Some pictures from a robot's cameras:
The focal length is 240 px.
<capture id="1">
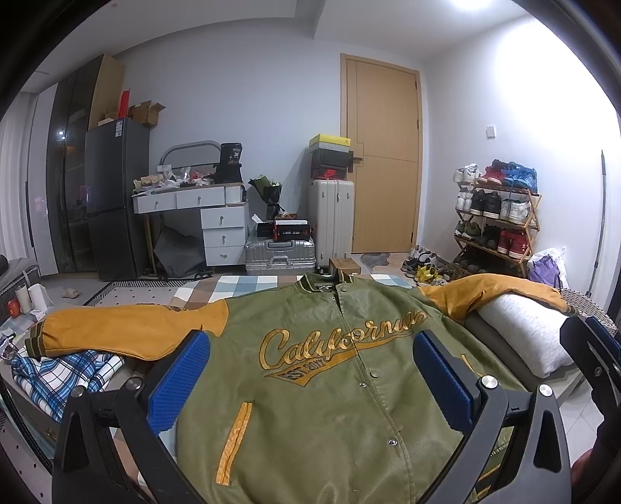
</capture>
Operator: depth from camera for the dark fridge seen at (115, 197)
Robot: 81 cm
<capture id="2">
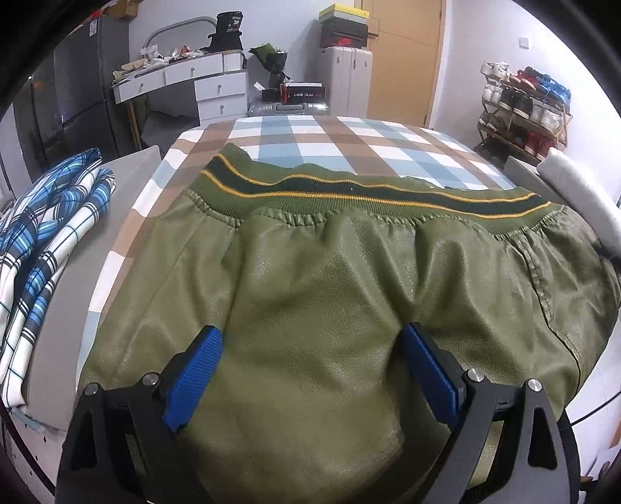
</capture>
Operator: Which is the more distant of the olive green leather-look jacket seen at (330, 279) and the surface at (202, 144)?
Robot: the surface at (202, 144)
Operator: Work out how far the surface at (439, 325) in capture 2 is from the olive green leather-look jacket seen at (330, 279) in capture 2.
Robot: 6 cm
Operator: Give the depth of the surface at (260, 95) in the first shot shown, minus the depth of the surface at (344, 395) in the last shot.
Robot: 104 cm
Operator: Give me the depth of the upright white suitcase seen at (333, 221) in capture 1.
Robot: 120 cm
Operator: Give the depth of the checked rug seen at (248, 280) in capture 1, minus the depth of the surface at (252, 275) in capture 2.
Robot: 35 cm
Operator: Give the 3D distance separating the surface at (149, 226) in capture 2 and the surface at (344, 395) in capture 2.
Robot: 22 cm
